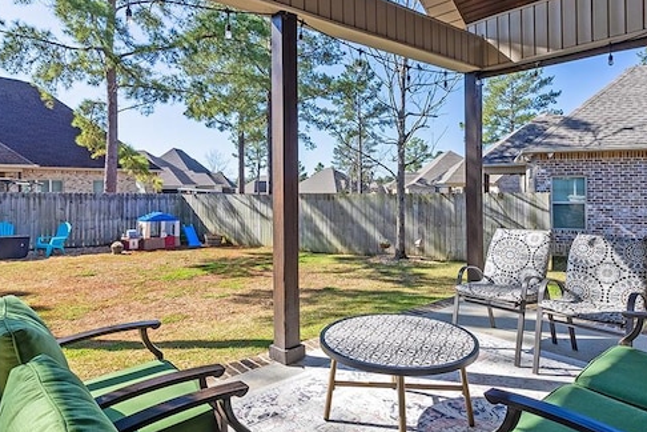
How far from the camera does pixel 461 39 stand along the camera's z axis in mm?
4809

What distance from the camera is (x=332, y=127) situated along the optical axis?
13.7 meters

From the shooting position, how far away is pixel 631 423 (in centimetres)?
178

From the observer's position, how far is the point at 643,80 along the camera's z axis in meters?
10.4

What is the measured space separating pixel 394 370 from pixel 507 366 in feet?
5.43

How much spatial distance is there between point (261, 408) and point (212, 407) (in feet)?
3.25

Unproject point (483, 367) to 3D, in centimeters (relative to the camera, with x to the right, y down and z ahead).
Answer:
(121, 113, 342)

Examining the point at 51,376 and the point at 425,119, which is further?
the point at 425,119

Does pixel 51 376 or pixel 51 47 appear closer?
pixel 51 376

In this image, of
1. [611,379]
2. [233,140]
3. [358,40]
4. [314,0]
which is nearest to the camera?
[611,379]

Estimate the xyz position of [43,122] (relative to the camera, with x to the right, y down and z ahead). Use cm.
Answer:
(-1055, -355, 1656)

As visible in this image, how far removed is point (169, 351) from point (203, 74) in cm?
868

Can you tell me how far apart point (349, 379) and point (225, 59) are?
967 cm

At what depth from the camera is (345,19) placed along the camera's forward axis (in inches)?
145

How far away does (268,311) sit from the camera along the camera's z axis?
5.38 m

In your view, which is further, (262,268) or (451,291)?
(262,268)

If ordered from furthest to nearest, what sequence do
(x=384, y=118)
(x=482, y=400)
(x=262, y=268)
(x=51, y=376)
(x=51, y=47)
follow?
(x=384, y=118) > (x=51, y=47) > (x=262, y=268) > (x=482, y=400) > (x=51, y=376)

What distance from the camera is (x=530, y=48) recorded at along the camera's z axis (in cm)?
470

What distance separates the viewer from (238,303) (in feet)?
19.0

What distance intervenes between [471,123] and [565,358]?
9.33 ft

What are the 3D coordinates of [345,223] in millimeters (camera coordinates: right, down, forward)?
(523, 159, 10577)

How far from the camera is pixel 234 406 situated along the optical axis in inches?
112

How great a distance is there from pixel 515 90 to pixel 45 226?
19310mm
